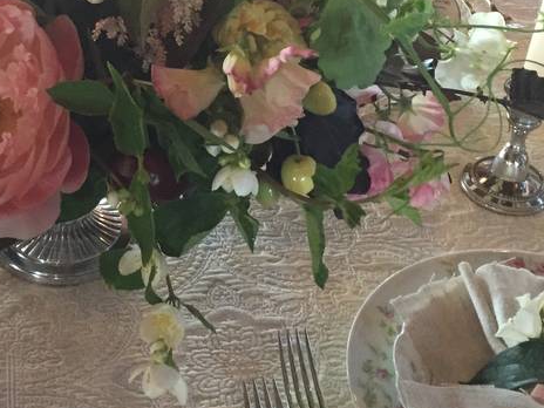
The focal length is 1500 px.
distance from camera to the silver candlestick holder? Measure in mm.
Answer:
1253 mm.
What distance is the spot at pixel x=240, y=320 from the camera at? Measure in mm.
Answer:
About 1112 mm from the camera.
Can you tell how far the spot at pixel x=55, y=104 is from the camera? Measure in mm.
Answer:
Maybe 877 mm.
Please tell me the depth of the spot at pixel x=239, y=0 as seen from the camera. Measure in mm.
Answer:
It's about 879 mm away.
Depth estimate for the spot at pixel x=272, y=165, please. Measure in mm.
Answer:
Somewhere near 952 mm.
